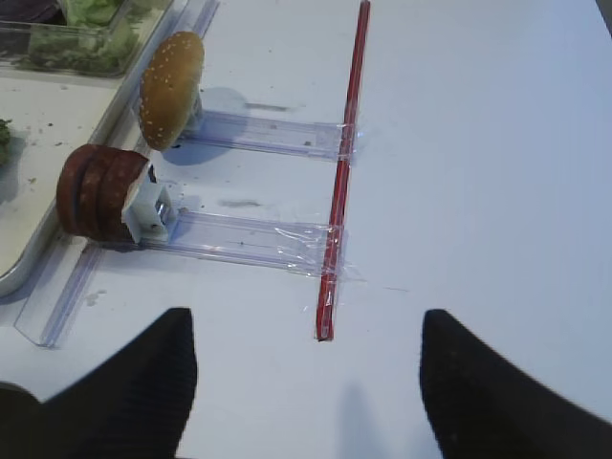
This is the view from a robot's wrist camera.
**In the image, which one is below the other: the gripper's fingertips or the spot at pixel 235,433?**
In the image, the spot at pixel 235,433 is below the gripper's fingertips.

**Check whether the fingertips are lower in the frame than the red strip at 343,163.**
Yes.

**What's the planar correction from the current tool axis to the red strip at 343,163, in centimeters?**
Shift 3.1 centimeters right and 2.8 centimeters down.

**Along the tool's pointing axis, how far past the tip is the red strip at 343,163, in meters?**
About 0.276 meters along the axis.

